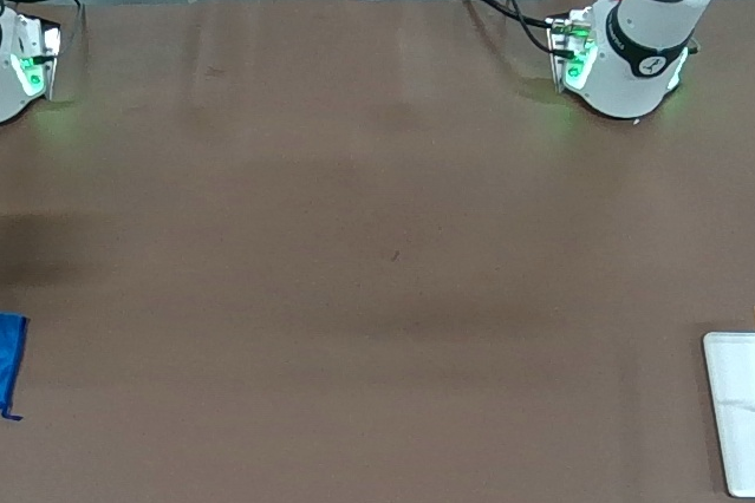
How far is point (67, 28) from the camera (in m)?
1.360
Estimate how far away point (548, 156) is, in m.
1.263
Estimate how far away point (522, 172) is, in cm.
125.1
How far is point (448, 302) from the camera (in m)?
1.174
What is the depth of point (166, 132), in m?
1.292
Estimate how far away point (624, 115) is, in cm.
127.0
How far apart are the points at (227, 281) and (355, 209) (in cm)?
23.8
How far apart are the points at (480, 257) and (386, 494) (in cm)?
40.1
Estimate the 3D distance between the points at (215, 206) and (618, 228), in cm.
64.0
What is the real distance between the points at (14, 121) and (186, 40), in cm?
32.9
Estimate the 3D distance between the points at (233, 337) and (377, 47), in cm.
58.2
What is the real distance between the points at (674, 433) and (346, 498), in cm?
47.6
